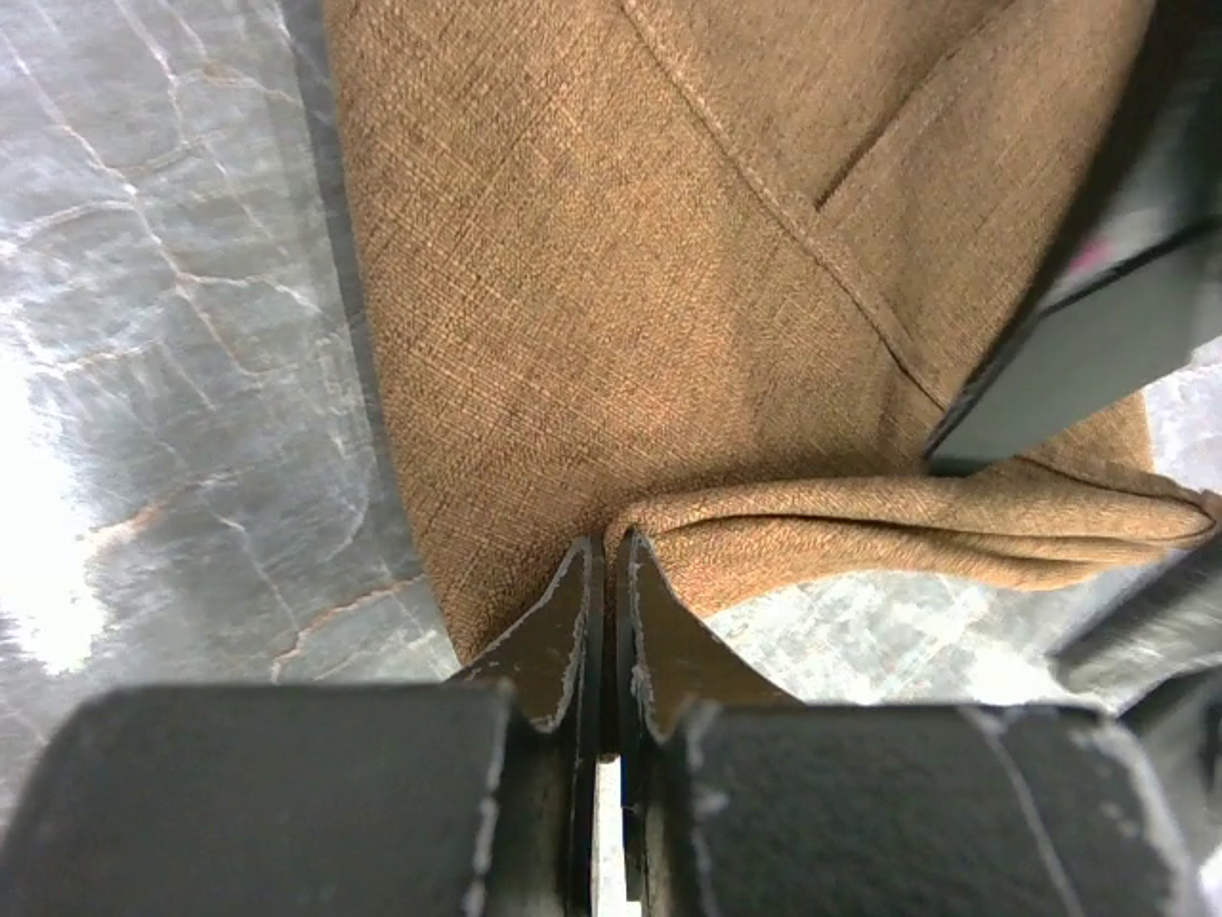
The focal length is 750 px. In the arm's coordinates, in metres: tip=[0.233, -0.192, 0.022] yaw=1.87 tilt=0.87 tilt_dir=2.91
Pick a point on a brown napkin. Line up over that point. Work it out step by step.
Brown napkin: pixel (697, 253)
Going straight down, the gripper lands at: (583, 541)
Offset right in the picture ≈ 0.027 m
Offset up in the picture ≈ 0.061 m
Picture right, in the arm's axes = (cos(yaw), sin(yaw)) = (cos(1.87), sin(1.87)) = (-0.295, 0.956)
Picture up, in the arm's axes = (-sin(yaw), cos(yaw)) = (-0.956, -0.295)
Move = offset right × picture right + offset up × picture up = 0.027 × (-0.295, 0.956) + 0.061 × (-0.956, -0.295) = (-0.066, 0.008) m
New position = tip + move = (0.233, -0.192) + (-0.066, 0.008) = (0.167, -0.184) m
Distance to move = √((-0.066)² + 0.008²) = 0.066 m
Lined up already (within 0.02 m)? 0.066 ≥ 0.02, so no
